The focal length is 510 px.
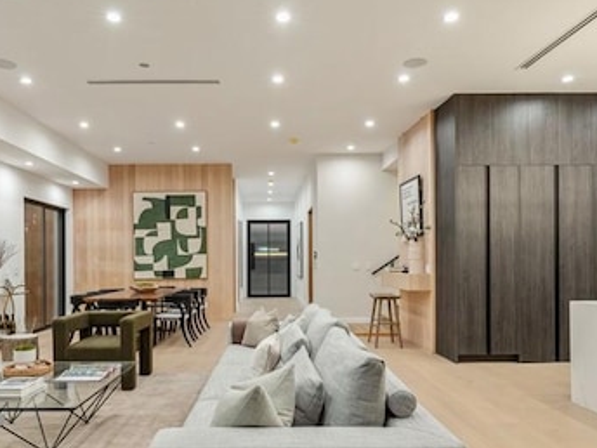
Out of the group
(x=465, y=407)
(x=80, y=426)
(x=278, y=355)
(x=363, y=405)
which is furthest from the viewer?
(x=465, y=407)

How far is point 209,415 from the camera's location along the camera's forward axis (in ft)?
8.06

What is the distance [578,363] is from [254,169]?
7771 millimetres

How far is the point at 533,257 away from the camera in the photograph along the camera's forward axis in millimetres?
6339

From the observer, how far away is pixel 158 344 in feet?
24.3

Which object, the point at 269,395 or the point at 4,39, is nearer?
the point at 269,395

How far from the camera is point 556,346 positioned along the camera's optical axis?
6.25 m

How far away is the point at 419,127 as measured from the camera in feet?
25.3

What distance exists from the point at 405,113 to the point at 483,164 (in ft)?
4.59

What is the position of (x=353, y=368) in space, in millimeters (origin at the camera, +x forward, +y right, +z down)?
(2099, 224, 610)

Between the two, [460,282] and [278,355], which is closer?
[278,355]

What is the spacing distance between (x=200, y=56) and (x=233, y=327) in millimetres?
2637

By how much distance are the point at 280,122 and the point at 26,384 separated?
5.19 m

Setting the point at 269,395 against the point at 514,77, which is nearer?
the point at 269,395

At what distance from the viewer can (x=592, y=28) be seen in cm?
476

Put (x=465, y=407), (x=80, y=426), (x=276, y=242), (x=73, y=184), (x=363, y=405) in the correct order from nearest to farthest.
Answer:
(x=363, y=405) < (x=80, y=426) < (x=465, y=407) < (x=73, y=184) < (x=276, y=242)

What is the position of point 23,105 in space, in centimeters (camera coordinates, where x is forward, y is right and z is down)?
(642, -352, -150)

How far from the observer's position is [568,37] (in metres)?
4.92

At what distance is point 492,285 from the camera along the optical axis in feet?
20.7

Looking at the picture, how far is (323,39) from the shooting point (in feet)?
15.4

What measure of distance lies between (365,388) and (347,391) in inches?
3.1

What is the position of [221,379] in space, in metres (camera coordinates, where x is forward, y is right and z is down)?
(3.28, -0.52, 1.04)

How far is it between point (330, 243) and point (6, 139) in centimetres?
553
